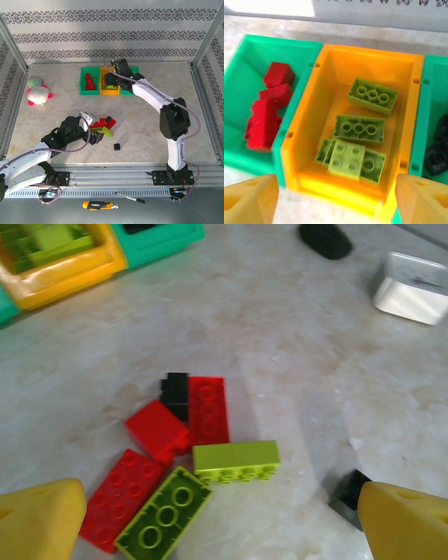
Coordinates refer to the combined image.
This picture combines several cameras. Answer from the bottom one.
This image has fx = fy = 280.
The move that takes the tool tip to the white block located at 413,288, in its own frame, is 23.0 centimeters to the right, 4.3 centimeters up and 28.3 centimeters forward.
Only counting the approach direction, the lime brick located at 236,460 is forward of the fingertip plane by 9.0 centimeters.
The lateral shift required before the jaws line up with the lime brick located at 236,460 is 1.1 centimeters to the right.
